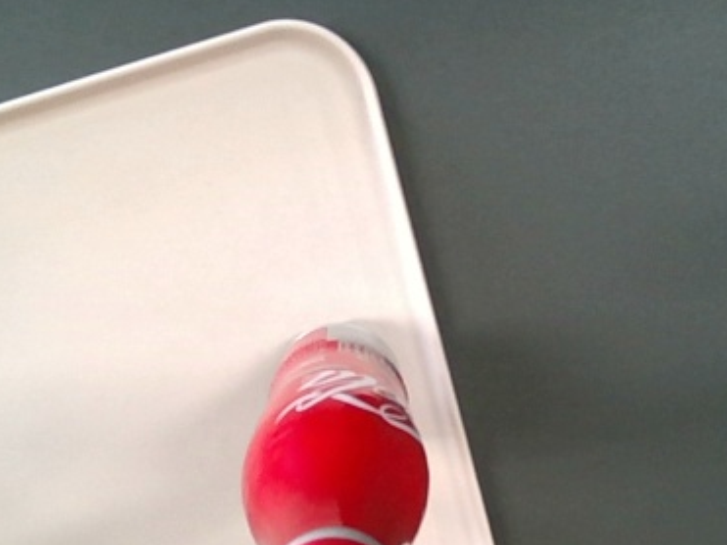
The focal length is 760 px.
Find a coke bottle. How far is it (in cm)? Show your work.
Location: (336, 471)
Opposite edges: (247, 518), (420, 518)
Span in pixels = 420 - 247 = 173 px
True span: about 4.1 cm
Depth = focal length * true span / span in pixels = 760 * 4.1 / 173 = 18.0 cm
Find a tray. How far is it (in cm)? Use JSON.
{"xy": [18, 312], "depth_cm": 31.3}
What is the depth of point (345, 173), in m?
0.30
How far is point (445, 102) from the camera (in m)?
0.29
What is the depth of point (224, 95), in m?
0.29
